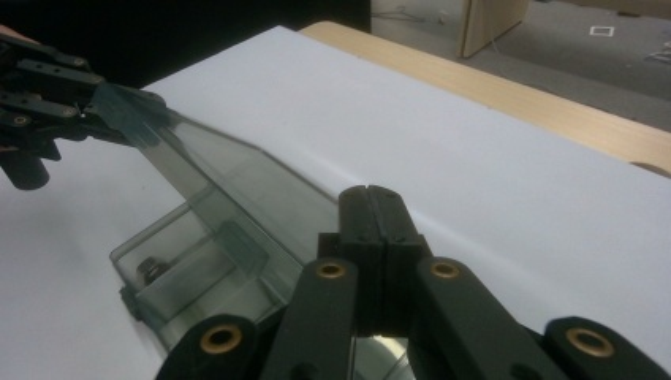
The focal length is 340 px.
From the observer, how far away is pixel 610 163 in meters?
0.297

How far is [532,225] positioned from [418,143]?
0.130 metres

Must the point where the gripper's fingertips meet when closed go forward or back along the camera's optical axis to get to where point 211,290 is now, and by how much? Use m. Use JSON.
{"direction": "forward", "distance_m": 0.147}

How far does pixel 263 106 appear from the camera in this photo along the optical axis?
423 mm

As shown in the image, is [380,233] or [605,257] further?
[605,257]

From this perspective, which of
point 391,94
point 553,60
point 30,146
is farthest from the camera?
point 553,60

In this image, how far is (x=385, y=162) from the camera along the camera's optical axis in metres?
0.333

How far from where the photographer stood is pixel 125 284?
0.227 metres

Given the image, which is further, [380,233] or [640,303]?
[640,303]

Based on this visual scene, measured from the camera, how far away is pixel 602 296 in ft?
0.732

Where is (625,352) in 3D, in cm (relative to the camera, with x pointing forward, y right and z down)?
(5.3, 4.6, 2.5)

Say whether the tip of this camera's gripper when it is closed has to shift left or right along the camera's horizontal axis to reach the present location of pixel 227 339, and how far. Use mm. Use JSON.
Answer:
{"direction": "left", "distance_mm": 28}

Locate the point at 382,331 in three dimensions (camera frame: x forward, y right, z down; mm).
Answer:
(83, 12, 34)

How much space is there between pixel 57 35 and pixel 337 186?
707mm

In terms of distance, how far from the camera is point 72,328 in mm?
252

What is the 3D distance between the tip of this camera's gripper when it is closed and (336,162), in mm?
232

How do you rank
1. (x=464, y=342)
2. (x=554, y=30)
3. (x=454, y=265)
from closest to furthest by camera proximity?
(x=464, y=342), (x=454, y=265), (x=554, y=30)

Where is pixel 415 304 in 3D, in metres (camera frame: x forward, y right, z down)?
(0.075, 0.018, 0.025)

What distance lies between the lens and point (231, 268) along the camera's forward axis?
0.266 metres

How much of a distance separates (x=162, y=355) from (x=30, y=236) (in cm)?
20.2

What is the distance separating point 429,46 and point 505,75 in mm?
424

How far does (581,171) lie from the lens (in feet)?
0.970

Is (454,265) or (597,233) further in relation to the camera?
(597,233)

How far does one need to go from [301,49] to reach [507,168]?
1.148 feet

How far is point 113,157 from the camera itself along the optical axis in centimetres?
38.7

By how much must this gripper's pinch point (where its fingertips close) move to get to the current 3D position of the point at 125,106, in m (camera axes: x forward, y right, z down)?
(0.091, -0.133, -0.059)

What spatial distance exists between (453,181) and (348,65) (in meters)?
0.246
